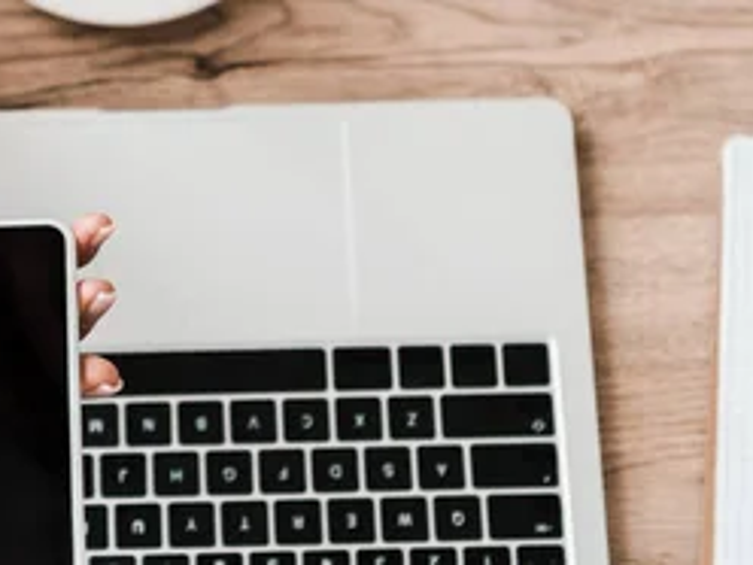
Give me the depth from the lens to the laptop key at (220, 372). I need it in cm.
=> ~92.9 cm.
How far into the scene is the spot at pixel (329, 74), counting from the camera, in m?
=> ~0.969 m.
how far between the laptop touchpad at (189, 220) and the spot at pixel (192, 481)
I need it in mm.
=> ~97 mm.
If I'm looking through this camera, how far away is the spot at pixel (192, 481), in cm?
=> ~91.9 cm.
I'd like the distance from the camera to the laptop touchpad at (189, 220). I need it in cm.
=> ~94.5 cm.
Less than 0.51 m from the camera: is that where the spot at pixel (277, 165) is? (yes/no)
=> No.
